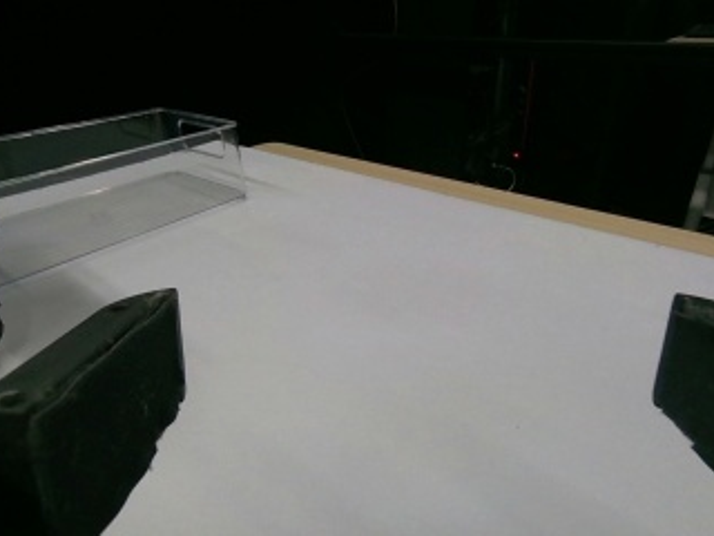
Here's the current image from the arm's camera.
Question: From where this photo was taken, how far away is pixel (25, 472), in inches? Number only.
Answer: 2.2

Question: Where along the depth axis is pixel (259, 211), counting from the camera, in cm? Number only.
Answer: 48.5

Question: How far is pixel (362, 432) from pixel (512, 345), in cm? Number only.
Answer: 10.7

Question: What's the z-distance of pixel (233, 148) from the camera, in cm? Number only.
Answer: 48.1

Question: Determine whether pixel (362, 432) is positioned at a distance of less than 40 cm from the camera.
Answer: Yes.

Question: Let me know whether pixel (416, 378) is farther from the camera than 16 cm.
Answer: Yes.

